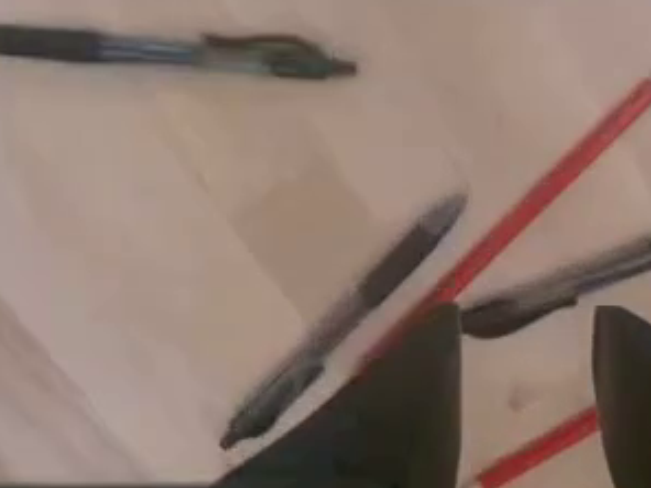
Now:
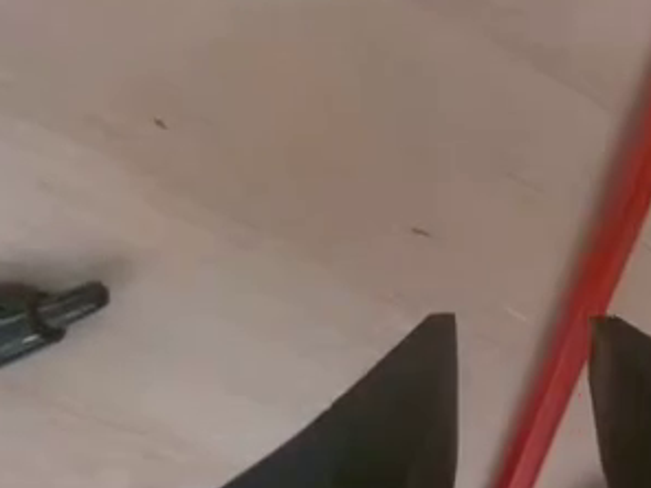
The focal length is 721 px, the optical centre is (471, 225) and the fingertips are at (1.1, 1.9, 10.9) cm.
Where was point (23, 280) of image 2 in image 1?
[319, 46]
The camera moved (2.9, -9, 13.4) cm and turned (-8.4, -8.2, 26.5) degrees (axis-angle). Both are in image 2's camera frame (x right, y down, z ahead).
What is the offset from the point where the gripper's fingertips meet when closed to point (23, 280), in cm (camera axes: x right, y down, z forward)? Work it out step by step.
Match in image 1: (319, 46)
Lens distortion: small
With the camera's turn undone = (319, 46) rotated by (8.4, 8.2, -26.5) degrees = (329, 5)
Shift in x = 329 - 23 = 306 px
Pixels from centre = 329 - 471 = -142 px
Depth = (focal length * move right - pixels from centre * move ahead) / shift = (721 * 2.9 - (-142) * 13.4) / 306 = (2090.9 - (-1902.8)) / 306 = 3993.7 / 306 = 13.1 cm
Right of the camera = (x - centre x) * depth / focal length = (23 - 471) * 13.1 / 721 = -8.1 cm
Down from the camera = (y - centre y) * depth / focal length = (280 - 225) * 13.1 / 721 = 1.0 cm
From the fingertips = (right, down, depth) - fingertips = (-8.1, 1.0, 13.1) - (1.1, 1.9, 10.9) = (-9.2, -0.9, 2.2) cm
Between the fingers? no
